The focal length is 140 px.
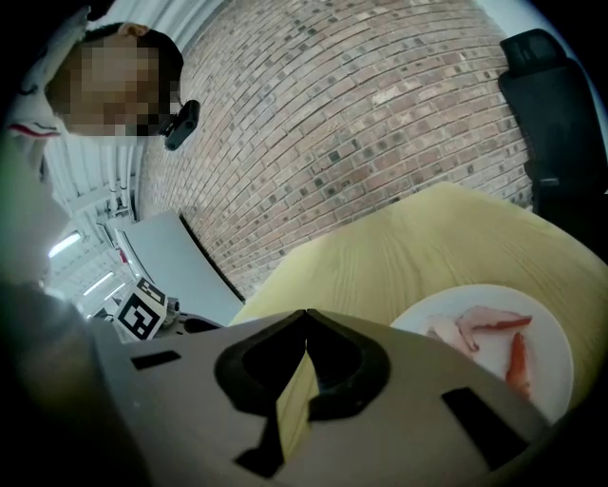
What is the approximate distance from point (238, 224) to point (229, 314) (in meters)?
0.907

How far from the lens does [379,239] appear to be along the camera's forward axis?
0.927 ft

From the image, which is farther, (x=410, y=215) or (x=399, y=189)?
(x=399, y=189)

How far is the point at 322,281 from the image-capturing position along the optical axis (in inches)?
10.79

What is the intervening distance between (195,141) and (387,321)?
4.208ft

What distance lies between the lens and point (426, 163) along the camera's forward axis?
0.442 metres

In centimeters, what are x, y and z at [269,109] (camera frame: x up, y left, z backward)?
(60.5, 17.2, -53.7)

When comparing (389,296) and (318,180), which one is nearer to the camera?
(389,296)

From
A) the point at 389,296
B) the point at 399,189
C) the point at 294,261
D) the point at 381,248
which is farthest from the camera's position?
the point at 399,189

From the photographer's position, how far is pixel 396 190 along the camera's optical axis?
1.758 ft

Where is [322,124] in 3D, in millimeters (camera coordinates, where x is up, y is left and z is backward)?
(478, -72, -512)

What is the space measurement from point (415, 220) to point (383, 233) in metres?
0.074

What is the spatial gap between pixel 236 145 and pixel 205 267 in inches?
42.24

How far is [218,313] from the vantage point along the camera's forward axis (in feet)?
3.597

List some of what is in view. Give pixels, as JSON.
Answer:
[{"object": "small plate", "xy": [556, 347]}]

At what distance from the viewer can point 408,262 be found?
0.179 meters

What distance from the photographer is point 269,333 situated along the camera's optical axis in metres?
0.067

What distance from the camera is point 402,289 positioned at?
0.488ft
